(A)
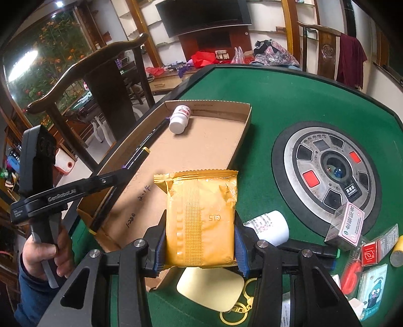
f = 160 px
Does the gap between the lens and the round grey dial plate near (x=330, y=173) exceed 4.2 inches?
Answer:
Yes
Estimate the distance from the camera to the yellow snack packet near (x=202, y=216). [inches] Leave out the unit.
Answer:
3.8
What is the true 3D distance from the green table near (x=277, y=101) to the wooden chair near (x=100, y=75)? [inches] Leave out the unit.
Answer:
18.3
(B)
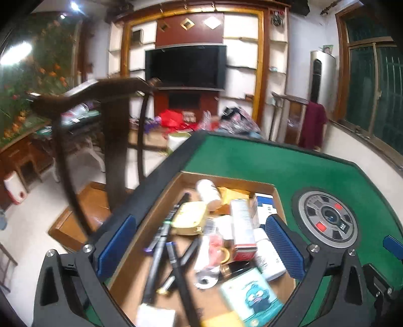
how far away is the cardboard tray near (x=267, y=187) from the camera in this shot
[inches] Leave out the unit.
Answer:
11.6
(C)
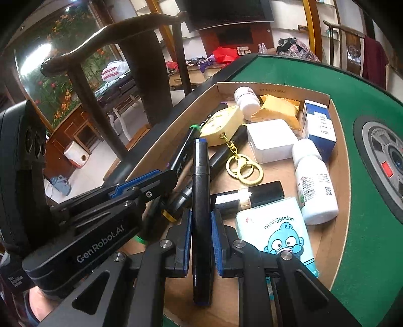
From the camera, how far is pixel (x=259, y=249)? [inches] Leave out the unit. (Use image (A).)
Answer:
2.8
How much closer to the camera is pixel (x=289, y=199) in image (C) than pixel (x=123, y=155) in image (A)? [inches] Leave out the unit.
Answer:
6.4
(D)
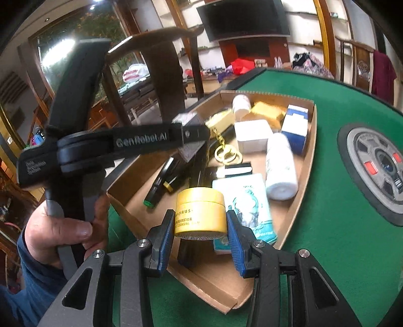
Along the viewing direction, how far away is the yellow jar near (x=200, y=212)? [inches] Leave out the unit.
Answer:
3.9
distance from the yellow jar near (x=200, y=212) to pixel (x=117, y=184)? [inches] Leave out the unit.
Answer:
5.9
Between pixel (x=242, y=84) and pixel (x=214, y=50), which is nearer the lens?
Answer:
pixel (x=242, y=84)
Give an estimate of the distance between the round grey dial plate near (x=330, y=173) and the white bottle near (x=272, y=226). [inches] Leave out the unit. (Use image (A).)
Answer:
6.0
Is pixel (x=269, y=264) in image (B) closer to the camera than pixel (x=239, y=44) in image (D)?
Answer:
Yes
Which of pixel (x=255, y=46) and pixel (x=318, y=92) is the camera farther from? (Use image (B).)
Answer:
pixel (x=255, y=46)
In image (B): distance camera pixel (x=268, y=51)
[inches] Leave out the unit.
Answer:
58.2
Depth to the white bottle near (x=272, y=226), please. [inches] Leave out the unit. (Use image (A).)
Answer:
4.7
